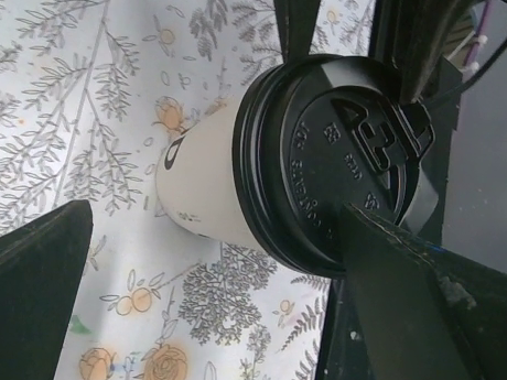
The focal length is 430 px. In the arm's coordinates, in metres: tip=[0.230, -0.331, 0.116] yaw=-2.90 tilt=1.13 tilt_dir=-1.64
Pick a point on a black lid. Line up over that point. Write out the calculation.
Black lid: pixel (326, 140)
Where the gripper would land: (117, 218)
Gap right in the picture ≈ 0.033 m
Gap up in the picture ≈ 0.026 m
Picture right, in the arm's axes = (cos(yaw), sin(yaw)) = (cos(-2.90), sin(-2.90)) = (-0.971, -0.239)
Picture up, in the arm's axes = (-sin(yaw), cos(yaw)) = (0.239, -0.971)
Move = gap right · picture right + gap up · picture up = 0.033 · (-0.971, -0.239) + 0.026 · (0.239, -0.971) = (-0.026, -0.033) m
New position = tip + move = (0.230, -0.331) + (-0.026, -0.033) = (0.204, -0.364) m
Length of the move = √((-0.026)² + (-0.033)²) = 0.042 m
Lined up already (within 0.02 m)? 0.042 ≥ 0.02, so no
